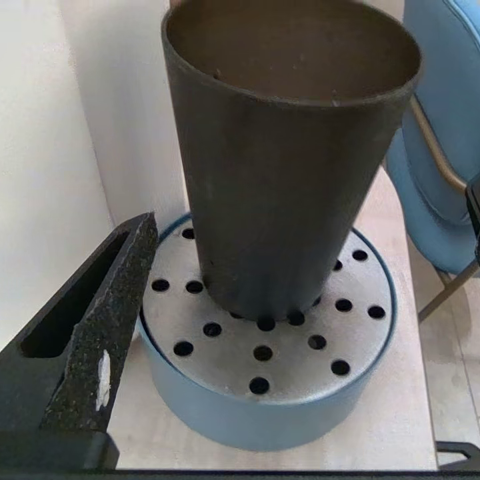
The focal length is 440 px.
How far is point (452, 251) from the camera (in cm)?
83.1
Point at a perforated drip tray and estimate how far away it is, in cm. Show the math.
Location: (261, 379)
Edges: (143, 329), (385, 346)
Size in the image = √((385 - 143)² + (346 - 329)²) = 243 px
Physical size ≈ 10.4 cm
Depth = focal length × physical size / size in the image = 440 × 10.4 / 243 = 18.8 cm
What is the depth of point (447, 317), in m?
1.238
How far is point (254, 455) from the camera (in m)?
0.196
